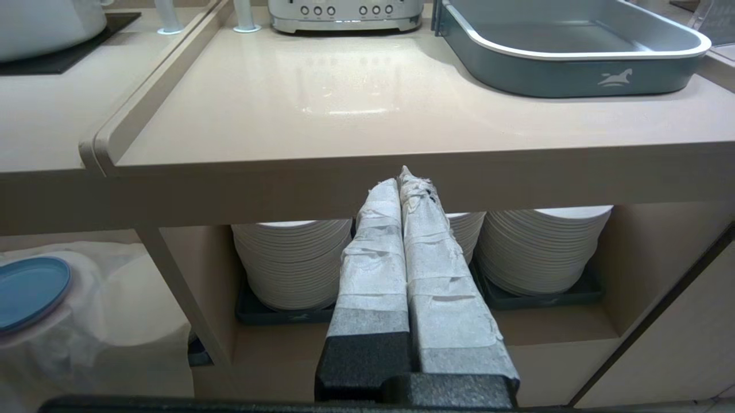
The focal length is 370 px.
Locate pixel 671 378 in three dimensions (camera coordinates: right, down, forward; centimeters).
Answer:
(74.8, 42.7, 90.1)

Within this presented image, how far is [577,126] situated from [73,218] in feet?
1.99

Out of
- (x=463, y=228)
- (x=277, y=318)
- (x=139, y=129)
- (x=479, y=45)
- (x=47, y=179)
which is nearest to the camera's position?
(x=47, y=179)

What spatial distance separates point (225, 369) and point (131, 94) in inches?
20.89

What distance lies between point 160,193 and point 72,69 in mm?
355

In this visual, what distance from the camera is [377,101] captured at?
1.617ft

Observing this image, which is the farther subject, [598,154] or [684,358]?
[684,358]

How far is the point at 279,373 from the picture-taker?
741mm

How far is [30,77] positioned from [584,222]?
94.0 centimetres

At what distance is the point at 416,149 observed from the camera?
1.320 ft

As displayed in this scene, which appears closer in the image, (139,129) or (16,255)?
(139,129)

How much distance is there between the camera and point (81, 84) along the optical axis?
538 mm

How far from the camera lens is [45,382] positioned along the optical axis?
0.68 meters

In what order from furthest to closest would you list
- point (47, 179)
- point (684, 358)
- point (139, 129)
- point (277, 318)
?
point (684, 358), point (277, 318), point (139, 129), point (47, 179)

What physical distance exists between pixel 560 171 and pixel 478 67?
0.21 meters

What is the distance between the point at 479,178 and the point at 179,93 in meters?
0.43

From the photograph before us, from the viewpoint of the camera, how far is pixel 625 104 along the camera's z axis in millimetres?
482

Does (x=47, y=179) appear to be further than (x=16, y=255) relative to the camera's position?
No

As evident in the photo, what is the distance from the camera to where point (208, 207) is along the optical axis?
0.43 metres

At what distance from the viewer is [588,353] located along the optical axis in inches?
31.22

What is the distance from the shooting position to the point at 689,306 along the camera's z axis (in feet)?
2.24

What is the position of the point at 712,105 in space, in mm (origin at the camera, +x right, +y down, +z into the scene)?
(453, -134, 481)

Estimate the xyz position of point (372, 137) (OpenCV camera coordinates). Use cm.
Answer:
(0.3, -8.0, 42.5)
